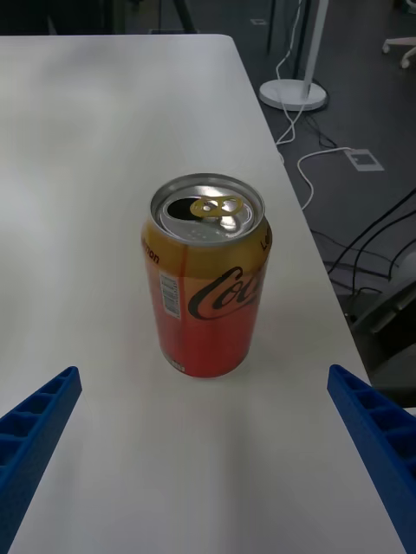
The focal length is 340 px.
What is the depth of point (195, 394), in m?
0.230
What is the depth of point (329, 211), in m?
1.601
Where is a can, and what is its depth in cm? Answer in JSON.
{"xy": [205, 254], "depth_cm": 15.0}
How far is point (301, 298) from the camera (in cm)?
28.7
